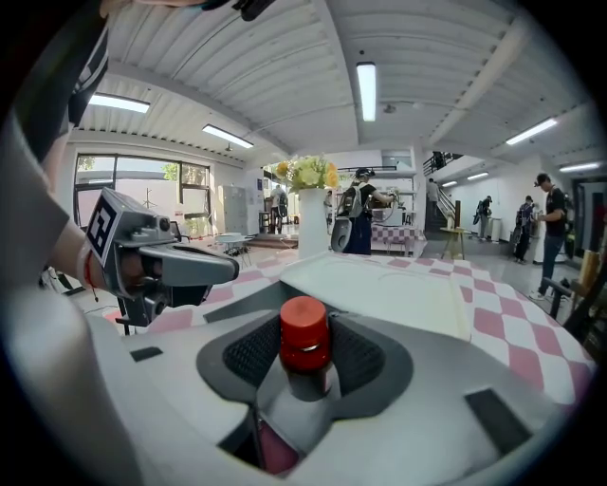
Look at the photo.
Which sits closer to the camera, pixel [239, 301] or pixel [251, 175], in this frame?
pixel [239, 301]

Depth-wise, how much farther is pixel [286, 279] than pixel [313, 322]?
roughly 5.2 inches

Kindly provide the distance between pixel [286, 279] and pixel [260, 185].
roughly 233.2 inches

What's the difference between how far pixel [260, 185] is and how far pixel [367, 136] is from the camera?
roughly 96.5 inches

